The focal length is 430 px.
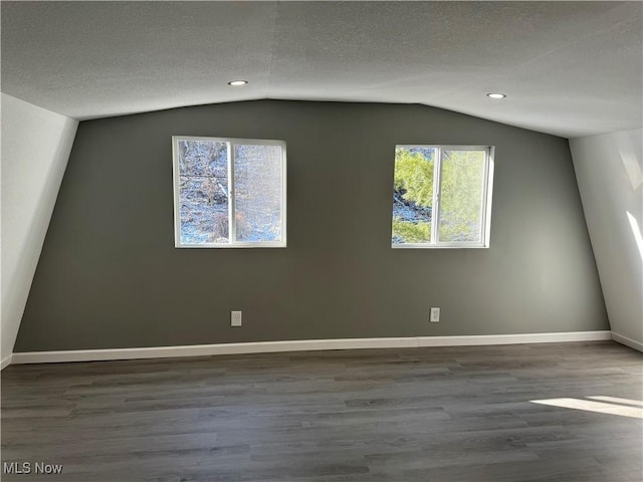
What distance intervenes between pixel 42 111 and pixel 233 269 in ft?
5.73

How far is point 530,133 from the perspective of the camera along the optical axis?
153 inches

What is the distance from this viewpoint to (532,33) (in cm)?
177

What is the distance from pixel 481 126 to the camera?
382cm

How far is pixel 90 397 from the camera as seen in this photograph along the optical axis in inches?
115

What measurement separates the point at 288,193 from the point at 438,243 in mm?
1454

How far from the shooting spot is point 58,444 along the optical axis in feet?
7.77

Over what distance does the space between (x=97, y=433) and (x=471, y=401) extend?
2362mm

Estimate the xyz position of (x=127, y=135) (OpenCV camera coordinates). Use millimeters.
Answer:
(-1542, -841, 3406)

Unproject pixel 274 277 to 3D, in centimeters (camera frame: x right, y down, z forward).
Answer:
(-40, 32, 371)

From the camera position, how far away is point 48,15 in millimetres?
1386

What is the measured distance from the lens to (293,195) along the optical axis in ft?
12.0

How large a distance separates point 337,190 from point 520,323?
2163 millimetres

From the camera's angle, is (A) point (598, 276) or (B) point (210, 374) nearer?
(B) point (210, 374)

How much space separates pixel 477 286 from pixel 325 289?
1425 millimetres

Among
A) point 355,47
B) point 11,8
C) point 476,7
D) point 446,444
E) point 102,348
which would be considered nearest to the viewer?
point 11,8

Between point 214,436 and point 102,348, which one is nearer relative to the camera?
point 214,436

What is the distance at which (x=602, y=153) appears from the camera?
11.6 ft

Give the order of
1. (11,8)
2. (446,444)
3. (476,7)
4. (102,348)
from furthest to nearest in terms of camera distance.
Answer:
(102,348) → (446,444) → (476,7) → (11,8)

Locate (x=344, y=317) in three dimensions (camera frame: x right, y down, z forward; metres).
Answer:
(0.20, 0.69, 3.84)

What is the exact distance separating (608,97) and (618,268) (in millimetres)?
1923

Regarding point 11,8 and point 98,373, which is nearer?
point 11,8

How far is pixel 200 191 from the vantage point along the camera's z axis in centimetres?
363
